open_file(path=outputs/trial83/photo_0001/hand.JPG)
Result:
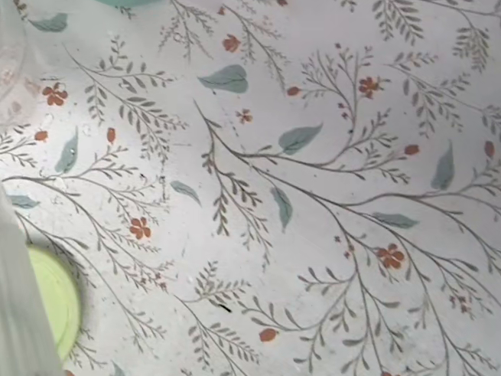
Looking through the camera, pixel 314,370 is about 38 centimeters away.
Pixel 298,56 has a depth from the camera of 39 centimeters.
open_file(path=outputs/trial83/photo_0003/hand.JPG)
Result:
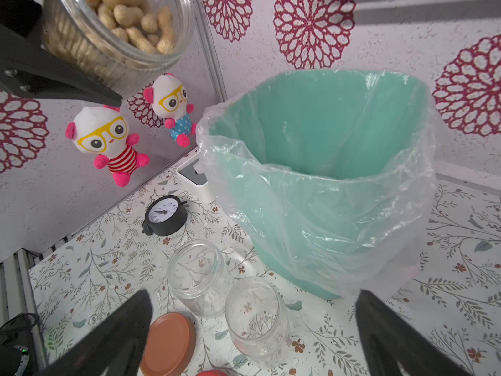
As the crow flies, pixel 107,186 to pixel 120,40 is 64 centimeters.
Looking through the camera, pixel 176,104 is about 64 centimeters away.
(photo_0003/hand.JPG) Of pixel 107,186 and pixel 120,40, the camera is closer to pixel 120,40.
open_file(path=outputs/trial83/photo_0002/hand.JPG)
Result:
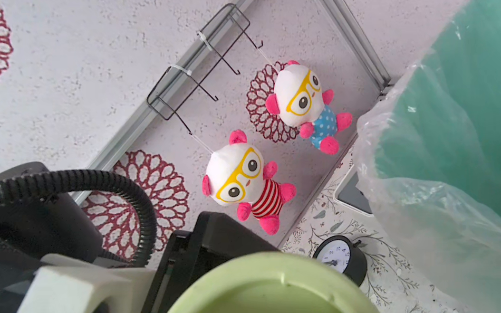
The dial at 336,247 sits 51 centimeters from the camera.
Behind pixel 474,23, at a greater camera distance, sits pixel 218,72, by 43 centimeters.
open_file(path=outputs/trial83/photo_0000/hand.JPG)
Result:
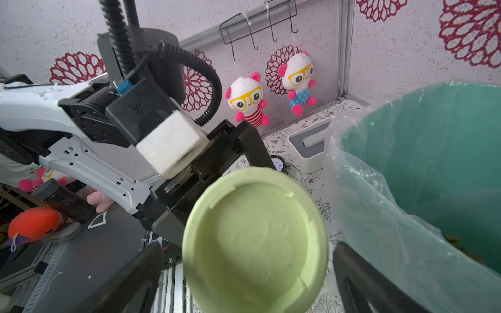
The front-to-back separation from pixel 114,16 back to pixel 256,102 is 50 centimeters.
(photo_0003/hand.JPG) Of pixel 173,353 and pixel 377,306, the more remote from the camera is pixel 173,353.
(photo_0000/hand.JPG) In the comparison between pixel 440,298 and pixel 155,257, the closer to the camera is pixel 155,257.
